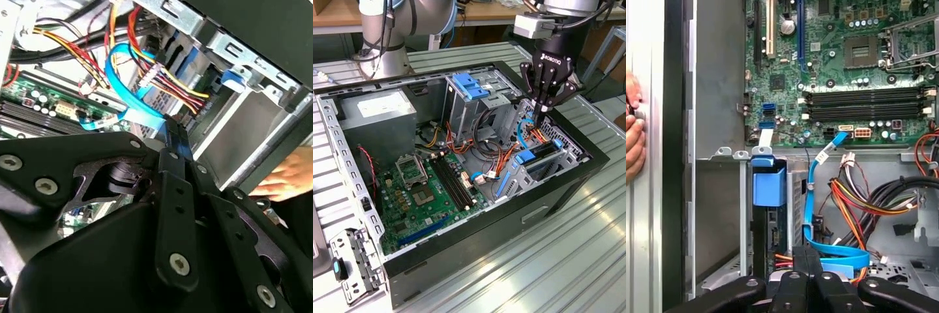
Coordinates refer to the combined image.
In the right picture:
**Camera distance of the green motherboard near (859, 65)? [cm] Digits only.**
32.4

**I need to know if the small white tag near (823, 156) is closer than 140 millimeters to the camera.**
no

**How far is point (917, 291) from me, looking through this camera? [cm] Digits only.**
24.7

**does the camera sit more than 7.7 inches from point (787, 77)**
yes

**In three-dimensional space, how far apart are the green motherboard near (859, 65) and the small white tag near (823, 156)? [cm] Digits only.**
13.2

